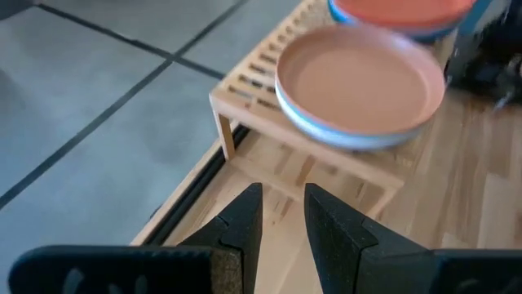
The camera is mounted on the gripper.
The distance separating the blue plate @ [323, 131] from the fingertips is one hundred seventy millimetres.
